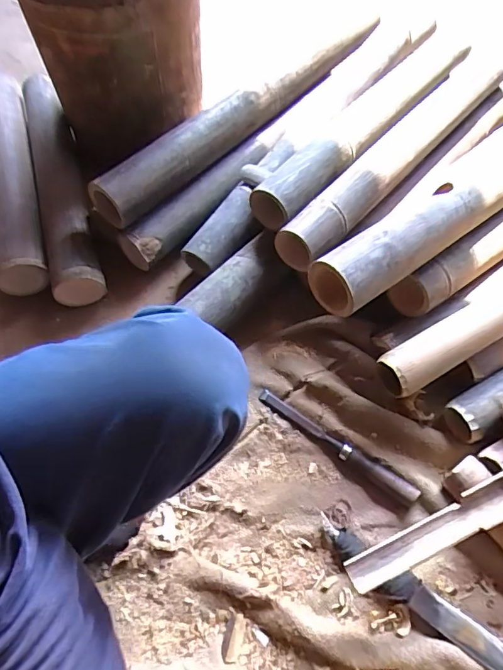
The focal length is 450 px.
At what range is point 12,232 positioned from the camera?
2.366ft

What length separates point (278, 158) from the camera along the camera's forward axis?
72.7 centimetres

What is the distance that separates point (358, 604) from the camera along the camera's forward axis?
532 millimetres

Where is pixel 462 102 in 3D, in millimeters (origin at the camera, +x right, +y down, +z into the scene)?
(363, -401, 782)

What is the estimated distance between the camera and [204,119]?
2.312ft

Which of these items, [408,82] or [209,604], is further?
[408,82]

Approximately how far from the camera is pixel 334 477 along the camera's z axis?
602mm

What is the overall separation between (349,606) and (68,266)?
578 mm

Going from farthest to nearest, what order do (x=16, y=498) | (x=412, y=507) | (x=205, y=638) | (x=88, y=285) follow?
(x=88, y=285)
(x=412, y=507)
(x=205, y=638)
(x=16, y=498)

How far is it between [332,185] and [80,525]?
55.7 cm

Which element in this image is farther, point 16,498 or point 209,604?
point 209,604

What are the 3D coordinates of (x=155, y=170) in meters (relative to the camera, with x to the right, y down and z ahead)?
(-0.140, -0.241, 0.663)

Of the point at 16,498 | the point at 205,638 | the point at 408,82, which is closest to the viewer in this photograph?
the point at 16,498

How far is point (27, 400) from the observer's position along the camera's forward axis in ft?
0.926

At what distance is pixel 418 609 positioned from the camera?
52.2cm

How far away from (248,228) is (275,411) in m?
0.283

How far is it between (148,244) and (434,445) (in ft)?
1.642

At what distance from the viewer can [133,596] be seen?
53.4 centimetres

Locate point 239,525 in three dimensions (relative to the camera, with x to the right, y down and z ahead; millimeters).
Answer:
(-15, 241, 575)

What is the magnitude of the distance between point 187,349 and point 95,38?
55.6 cm

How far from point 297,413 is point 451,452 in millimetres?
213

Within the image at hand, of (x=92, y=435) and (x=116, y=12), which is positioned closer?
(x=92, y=435)

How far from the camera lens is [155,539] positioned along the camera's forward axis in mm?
555
